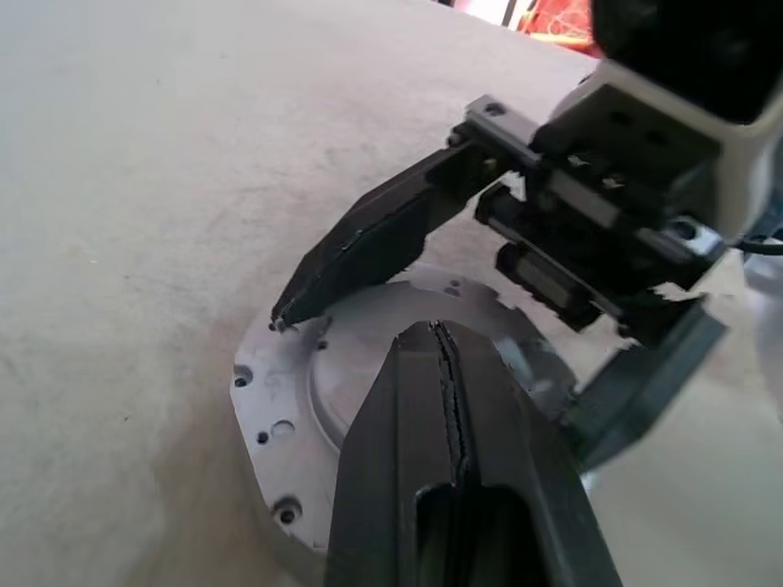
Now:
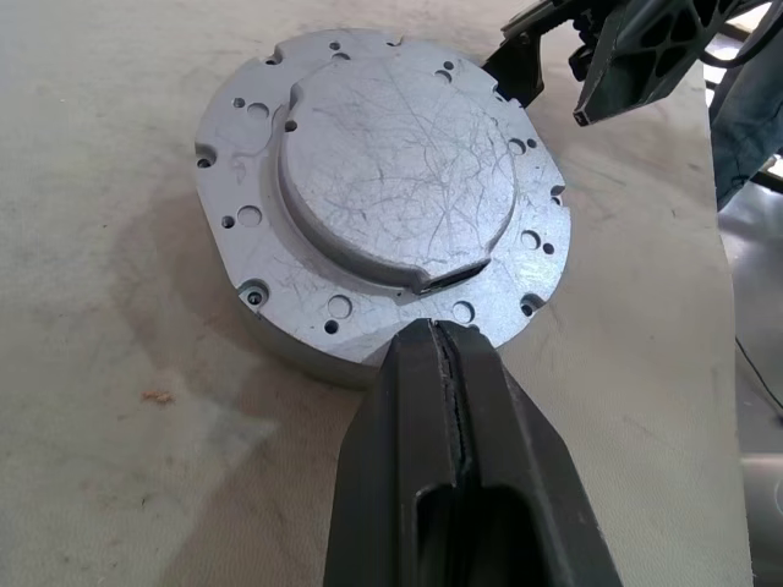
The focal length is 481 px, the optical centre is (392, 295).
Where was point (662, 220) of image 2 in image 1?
hidden
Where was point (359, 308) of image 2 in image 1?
hidden
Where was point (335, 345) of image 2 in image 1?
hidden
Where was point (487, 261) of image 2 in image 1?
hidden
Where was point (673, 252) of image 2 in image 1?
hidden
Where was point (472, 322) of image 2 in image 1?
hidden
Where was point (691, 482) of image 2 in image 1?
out of view
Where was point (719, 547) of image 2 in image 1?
out of view
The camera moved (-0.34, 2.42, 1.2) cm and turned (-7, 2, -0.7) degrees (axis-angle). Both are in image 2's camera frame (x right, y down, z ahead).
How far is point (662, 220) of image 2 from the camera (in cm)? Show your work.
Same point in image 1: hidden, so can't triangulate
Estimated depth ≈ 19.5 cm
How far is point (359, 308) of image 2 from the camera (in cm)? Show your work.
Same point in image 1: hidden, so can't triangulate
Estimated depth ≈ 10.3 cm
